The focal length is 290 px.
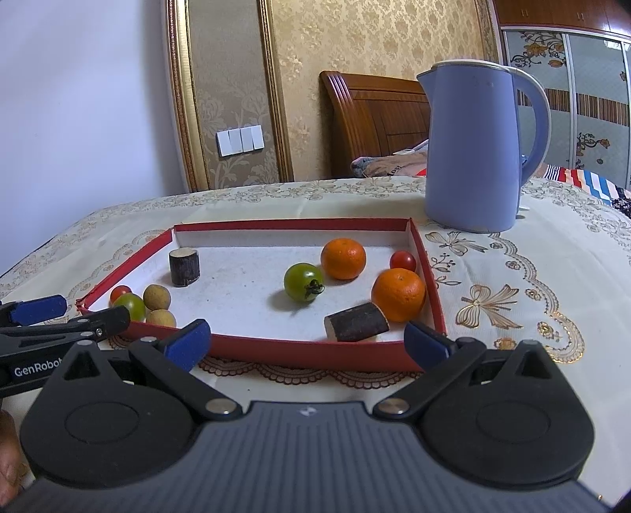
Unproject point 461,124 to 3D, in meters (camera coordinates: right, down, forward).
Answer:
(0.197, -0.159, 0.314)

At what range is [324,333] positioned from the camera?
0.22 metres

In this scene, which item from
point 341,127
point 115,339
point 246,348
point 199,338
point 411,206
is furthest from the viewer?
point 341,127

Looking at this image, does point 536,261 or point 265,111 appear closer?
point 536,261

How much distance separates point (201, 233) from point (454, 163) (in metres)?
0.35

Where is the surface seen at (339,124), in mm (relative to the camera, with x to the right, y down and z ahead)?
(137, -529, 1161)

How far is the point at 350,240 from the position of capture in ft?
0.91

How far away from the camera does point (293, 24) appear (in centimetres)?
97.8

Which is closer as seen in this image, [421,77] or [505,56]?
[421,77]

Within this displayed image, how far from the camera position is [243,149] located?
100.1 centimetres

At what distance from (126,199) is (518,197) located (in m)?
1.09

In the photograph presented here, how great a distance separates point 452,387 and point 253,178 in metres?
1.07

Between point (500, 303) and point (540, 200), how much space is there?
0.38 metres

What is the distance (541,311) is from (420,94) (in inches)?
62.96

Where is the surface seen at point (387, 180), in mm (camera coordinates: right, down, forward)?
(171, -147, 602)

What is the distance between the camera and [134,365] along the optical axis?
74mm

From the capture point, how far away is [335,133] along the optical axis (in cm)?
120.5

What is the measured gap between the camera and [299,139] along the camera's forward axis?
116.2 centimetres

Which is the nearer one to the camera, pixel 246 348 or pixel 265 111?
pixel 246 348

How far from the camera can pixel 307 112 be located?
114.9 centimetres

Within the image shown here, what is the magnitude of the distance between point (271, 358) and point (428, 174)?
34.7 cm

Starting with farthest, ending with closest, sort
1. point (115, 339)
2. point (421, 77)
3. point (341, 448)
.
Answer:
point (421, 77) → point (115, 339) → point (341, 448)

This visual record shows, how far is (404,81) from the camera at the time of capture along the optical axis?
1.35 m
